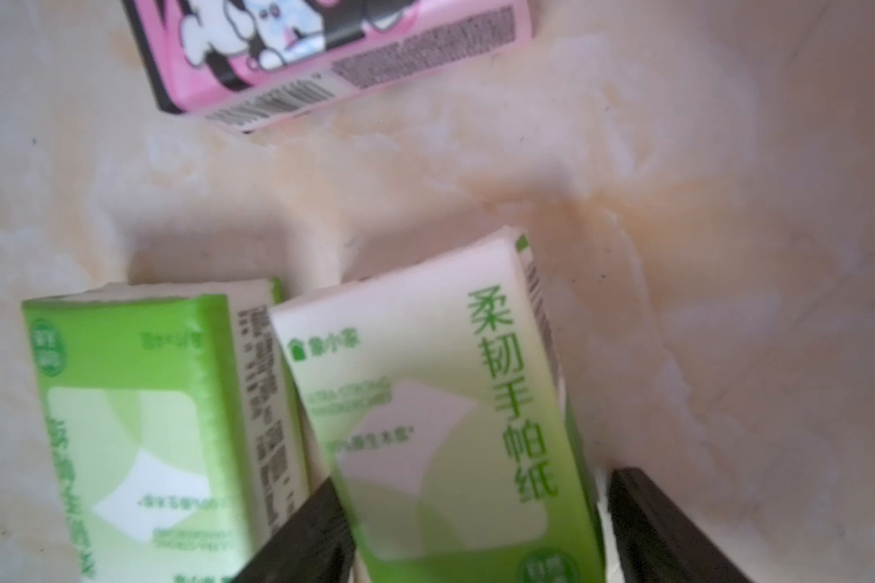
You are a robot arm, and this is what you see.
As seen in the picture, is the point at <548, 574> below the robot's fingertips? yes
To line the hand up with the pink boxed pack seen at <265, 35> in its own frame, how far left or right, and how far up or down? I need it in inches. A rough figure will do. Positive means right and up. -2, 4
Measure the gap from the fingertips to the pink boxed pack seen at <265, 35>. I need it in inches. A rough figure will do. 4
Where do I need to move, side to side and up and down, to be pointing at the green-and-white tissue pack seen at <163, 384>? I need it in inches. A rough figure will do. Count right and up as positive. -3, 1
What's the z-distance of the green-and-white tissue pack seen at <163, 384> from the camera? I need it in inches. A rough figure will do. 3
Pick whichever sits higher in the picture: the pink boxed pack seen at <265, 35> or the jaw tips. the pink boxed pack seen at <265, 35>
